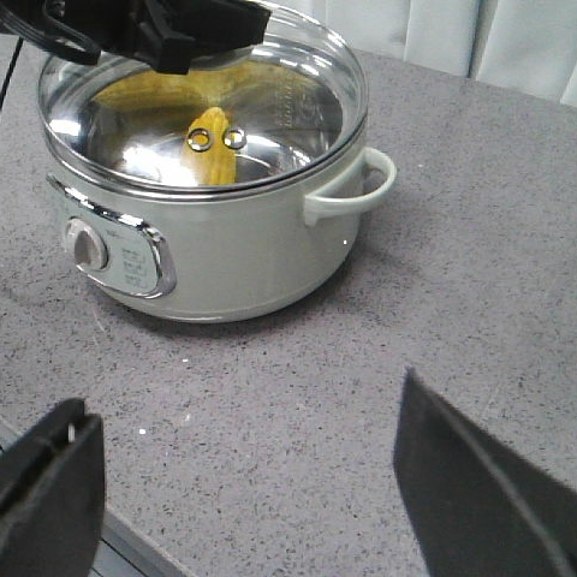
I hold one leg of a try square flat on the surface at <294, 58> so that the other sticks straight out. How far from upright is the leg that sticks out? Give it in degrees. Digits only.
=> 54
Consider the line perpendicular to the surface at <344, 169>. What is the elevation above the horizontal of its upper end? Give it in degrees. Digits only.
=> 23
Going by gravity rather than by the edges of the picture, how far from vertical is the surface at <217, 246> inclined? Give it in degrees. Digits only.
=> 2
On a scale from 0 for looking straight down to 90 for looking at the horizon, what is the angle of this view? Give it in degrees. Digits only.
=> 43
